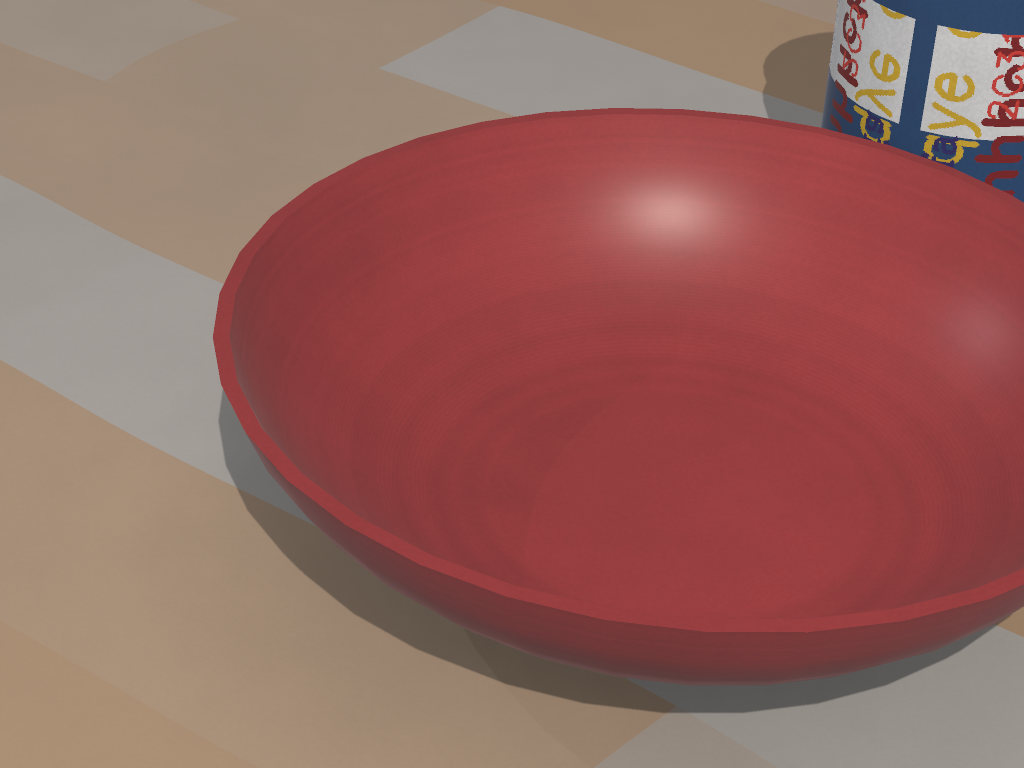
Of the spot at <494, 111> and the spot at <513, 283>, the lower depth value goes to the spot at <513, 283>.
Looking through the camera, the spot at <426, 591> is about 12.8 inches away.
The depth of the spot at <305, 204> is 16.3 inches.
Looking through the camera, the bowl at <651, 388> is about 17.1 inches away.
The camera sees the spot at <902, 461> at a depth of 16.3 inches.
